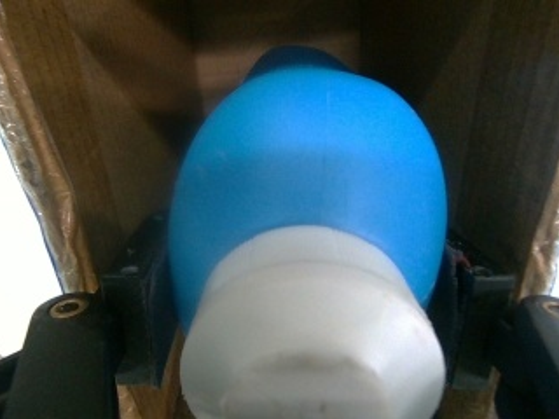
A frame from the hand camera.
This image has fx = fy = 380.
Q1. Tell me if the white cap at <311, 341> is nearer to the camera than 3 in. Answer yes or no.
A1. Yes.

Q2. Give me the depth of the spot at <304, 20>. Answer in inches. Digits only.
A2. 8.0

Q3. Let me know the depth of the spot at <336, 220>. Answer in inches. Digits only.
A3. 2.7

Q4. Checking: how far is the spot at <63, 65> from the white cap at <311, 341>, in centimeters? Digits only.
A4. 7.3

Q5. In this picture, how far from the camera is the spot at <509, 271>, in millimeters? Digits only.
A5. 70

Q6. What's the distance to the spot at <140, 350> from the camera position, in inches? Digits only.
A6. 2.8

